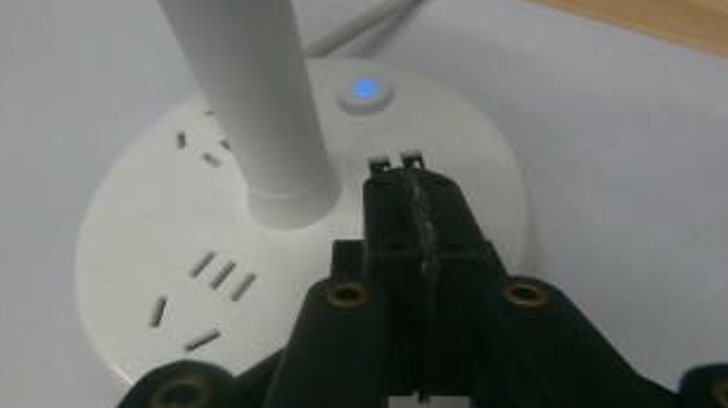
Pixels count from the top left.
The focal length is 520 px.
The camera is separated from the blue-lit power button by 0.151 m.
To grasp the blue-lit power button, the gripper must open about 0.015 m.
